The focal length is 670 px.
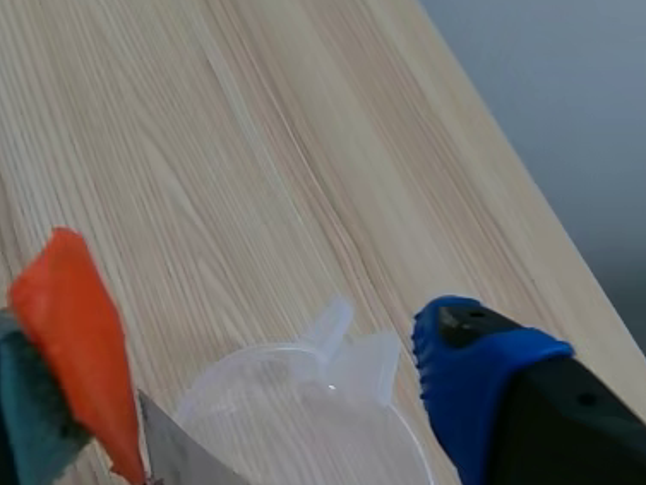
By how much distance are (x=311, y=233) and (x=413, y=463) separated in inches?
7.17

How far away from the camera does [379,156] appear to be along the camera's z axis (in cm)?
45.3

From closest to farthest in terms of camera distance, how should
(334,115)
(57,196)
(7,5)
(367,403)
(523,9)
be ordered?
1. (367,403)
2. (57,196)
3. (7,5)
4. (334,115)
5. (523,9)

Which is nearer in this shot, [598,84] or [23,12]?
[23,12]

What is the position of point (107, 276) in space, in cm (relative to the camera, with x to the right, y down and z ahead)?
(-9.6, 1.5, 29.7)

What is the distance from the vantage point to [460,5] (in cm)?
75.3

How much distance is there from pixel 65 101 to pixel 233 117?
0.096 m

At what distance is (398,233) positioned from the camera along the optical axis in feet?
1.372

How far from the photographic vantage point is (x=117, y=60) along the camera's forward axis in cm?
37.7

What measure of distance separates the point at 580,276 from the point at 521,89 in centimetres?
36.7

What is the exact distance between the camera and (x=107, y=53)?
376mm

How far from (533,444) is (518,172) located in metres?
0.464

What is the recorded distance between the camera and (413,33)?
1.882 feet

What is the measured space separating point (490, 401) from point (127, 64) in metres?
0.329

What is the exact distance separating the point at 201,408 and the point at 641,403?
36.4cm

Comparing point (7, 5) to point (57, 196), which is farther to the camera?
point (7, 5)

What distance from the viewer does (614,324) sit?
0.487 meters

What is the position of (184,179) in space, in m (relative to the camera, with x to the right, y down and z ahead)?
(-0.072, -0.033, 0.354)

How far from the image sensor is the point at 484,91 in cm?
81.4

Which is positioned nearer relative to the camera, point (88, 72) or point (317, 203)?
point (88, 72)

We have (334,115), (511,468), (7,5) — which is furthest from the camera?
(334,115)

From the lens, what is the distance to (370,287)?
380mm

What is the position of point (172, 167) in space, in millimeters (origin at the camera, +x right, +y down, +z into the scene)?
(-78, -39, 354)
